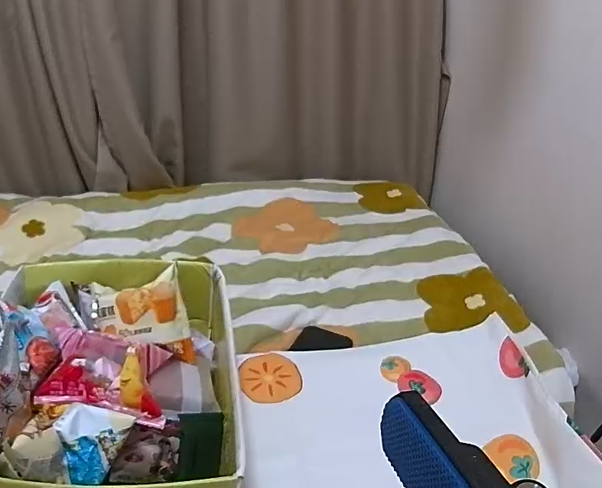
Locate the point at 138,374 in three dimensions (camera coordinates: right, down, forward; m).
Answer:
(-0.137, 0.113, 0.376)

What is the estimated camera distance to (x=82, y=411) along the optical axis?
1.072 feet

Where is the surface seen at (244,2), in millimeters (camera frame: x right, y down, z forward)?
(-136, -730, 1283)

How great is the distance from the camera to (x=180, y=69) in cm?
135.2

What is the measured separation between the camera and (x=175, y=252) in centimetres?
117.0

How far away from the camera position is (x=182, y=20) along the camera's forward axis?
1272 millimetres

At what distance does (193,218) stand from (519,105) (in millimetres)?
1002

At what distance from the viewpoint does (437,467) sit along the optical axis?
0.310ft

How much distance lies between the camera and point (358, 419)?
54.3 cm

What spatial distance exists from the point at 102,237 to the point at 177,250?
22.8cm

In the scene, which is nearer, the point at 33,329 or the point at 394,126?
the point at 33,329

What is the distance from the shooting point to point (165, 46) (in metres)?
1.27

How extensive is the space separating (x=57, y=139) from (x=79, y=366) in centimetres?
123.9

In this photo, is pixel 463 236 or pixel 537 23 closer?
pixel 537 23

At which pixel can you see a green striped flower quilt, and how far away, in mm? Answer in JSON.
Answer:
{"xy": [155, 243], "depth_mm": 1210}

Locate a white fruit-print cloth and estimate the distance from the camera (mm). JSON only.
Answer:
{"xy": [339, 464], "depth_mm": 487}

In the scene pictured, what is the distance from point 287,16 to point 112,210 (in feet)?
2.67

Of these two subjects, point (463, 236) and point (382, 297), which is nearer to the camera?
point (382, 297)

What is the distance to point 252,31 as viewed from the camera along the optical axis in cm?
134.0
